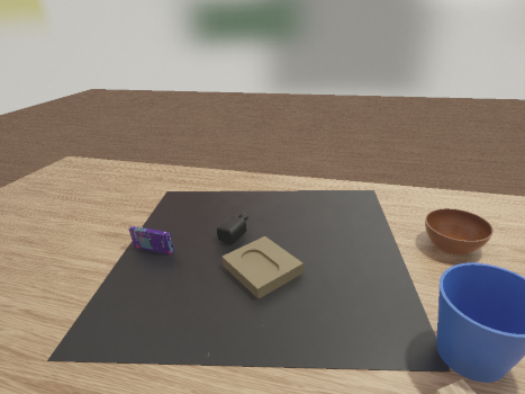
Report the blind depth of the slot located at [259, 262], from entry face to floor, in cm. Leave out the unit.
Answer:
0.5
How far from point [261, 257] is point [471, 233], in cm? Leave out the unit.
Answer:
31.2
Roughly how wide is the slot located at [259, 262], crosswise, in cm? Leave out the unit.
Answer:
3.1
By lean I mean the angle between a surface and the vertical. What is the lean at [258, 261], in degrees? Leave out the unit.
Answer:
90
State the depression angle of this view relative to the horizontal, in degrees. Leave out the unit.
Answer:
28
